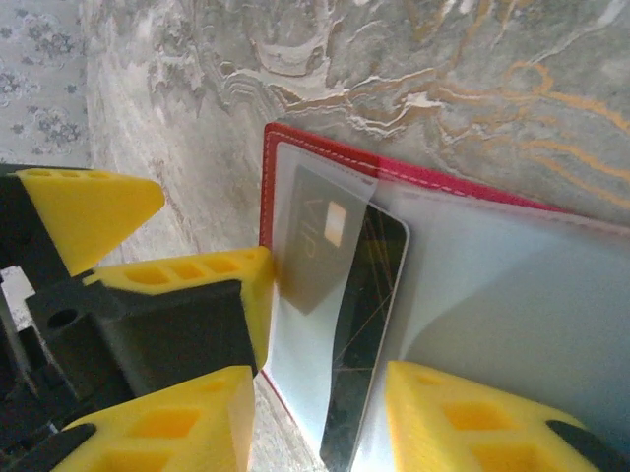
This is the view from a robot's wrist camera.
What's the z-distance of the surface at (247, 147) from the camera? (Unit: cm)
16.5 cm.
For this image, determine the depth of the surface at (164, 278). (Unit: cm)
10.7 cm.
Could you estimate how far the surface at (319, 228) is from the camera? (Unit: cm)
12.4 cm.
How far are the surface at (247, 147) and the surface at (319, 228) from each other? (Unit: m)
0.062 m.
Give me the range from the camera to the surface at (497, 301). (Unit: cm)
8.1 cm.
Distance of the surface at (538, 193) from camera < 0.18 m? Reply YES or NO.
YES.
